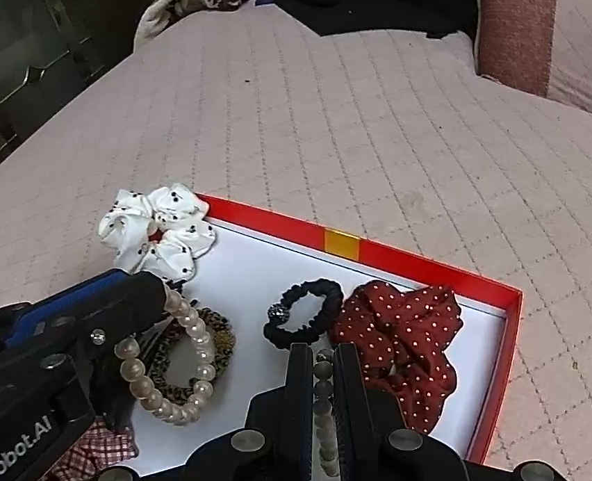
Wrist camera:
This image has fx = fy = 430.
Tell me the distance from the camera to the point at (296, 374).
The point at (296, 374) sits about 10.3 centimeters away.

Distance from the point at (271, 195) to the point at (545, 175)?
24.1 centimeters or so.

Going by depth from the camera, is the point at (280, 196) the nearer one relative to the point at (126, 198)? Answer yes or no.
No

